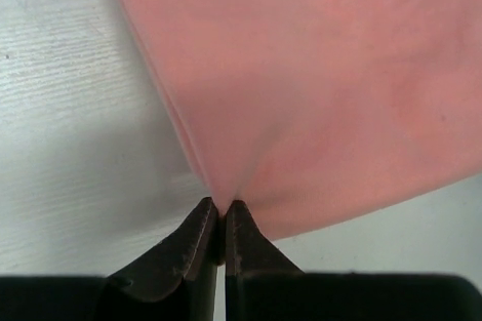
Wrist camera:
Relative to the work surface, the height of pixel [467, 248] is 0.0 cm.
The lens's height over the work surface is 21.7 cm.
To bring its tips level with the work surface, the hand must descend 7.7 cm.
